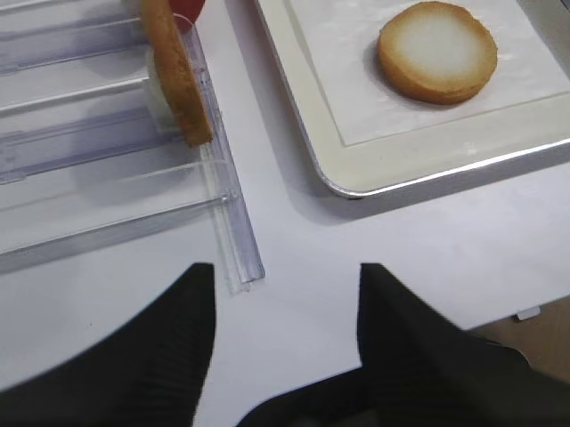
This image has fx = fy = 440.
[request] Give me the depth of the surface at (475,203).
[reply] About 320mm from the camera.
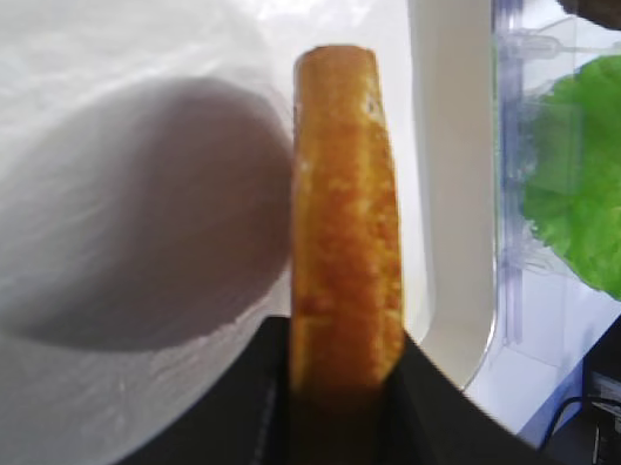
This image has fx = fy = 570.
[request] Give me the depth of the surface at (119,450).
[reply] About 164mm from the camera.
